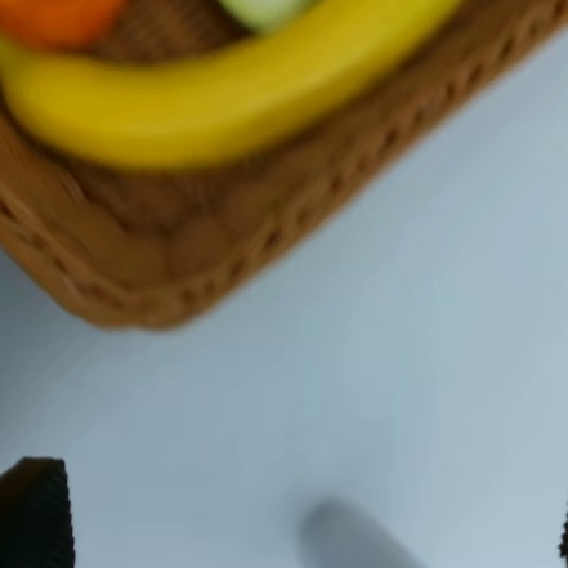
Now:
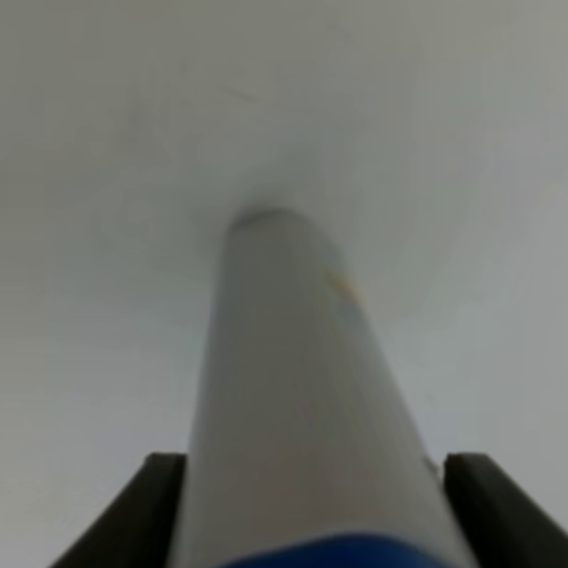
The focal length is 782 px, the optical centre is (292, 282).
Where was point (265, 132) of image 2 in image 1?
[318, 472]
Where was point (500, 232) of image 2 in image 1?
[476, 531]
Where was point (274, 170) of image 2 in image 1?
[325, 497]
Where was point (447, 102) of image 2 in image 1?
[430, 446]
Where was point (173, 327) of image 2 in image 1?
out of view
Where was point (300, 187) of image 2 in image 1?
[342, 507]
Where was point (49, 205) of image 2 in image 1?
[177, 532]
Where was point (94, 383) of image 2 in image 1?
out of view
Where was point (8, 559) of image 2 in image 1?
out of view
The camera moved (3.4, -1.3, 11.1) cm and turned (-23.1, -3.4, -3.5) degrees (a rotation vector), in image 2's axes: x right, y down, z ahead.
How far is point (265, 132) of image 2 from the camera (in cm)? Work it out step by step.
In image 1: (318, 472)
Lens distortion: small
Corrected for the turn = (318, 472) rotated by (23.1, 3.4, 3.5) degrees = (363, 155)
Shift in x = 363 - 265 = 98 px
Pixels from centre = 363 - 292 = 71 px
Depth = (focal length * move right - pixels from centre * move ahead) / shift = (782 * 3.4 - 71 * 11.1) / 98 = (2658.8 - 788.1) / 98 = 1870.7 / 98 = 19.1 cm
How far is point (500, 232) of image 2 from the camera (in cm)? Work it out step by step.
In image 1: (476, 531)
Lens distortion: small
Corrected for the turn = (476, 531) rotated by (23.1, 3.4, 3.5) degrees = (511, 221)
Shift in x = 511 - 500 = 11 px
Pixels from centre = 511 - 292 = 219 px
Depth = (focal length * move right - pixels from centre * move ahead) / shift = (782 * 3.4 - 219 * 11.1) / 11 = (2658.8 - 2430.9) / 11 = 227.9 / 11 = 20.7 cm
